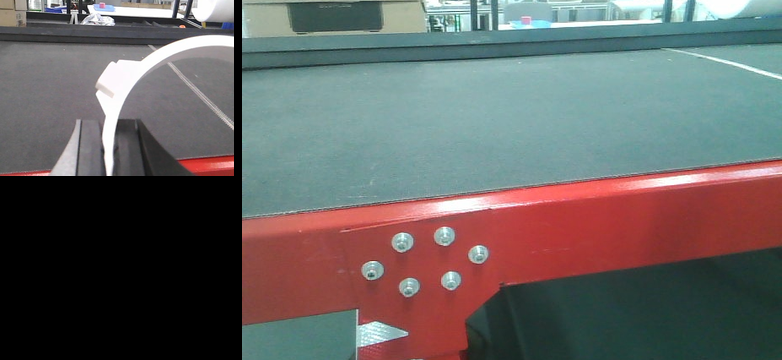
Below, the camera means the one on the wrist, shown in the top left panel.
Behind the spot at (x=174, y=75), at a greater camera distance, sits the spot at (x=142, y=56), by 169 millimeters.
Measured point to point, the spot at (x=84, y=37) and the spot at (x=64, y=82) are 461 millimeters apart.
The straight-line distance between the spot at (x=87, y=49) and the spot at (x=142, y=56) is 281 millimeters.
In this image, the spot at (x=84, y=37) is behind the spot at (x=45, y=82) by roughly 398 millimeters.
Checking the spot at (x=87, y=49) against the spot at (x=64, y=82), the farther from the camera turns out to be the spot at (x=87, y=49).
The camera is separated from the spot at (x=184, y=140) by 593 millimeters.
